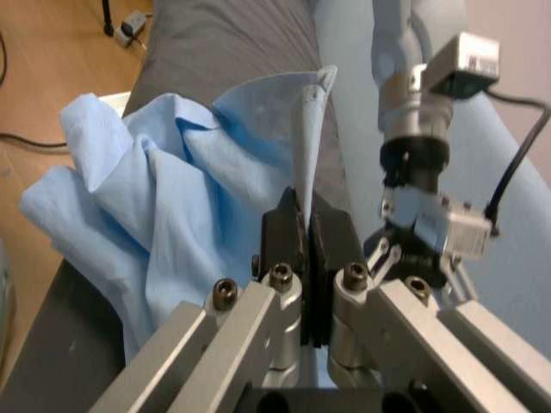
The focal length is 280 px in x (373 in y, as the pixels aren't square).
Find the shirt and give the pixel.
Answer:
(172, 198)

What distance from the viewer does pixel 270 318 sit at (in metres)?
0.078

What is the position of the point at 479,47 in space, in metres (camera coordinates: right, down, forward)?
(0.156, -0.091, 0.209)

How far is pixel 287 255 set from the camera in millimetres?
99

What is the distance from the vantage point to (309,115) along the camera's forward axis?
0.122m

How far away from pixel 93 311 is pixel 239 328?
0.960 feet

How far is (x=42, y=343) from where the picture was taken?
26.9 cm

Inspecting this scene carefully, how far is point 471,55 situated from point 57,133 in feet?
3.259

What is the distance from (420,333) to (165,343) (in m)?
0.061

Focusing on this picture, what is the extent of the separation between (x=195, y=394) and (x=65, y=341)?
0.296m

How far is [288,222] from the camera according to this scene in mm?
114

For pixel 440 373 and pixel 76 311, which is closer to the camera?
pixel 440 373

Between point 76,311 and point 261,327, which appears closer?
point 261,327

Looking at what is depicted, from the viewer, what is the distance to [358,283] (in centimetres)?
8.7

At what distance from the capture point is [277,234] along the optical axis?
108mm

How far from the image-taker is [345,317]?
0.088 meters

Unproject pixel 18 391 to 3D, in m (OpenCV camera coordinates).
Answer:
(-0.228, 0.124, 0.250)
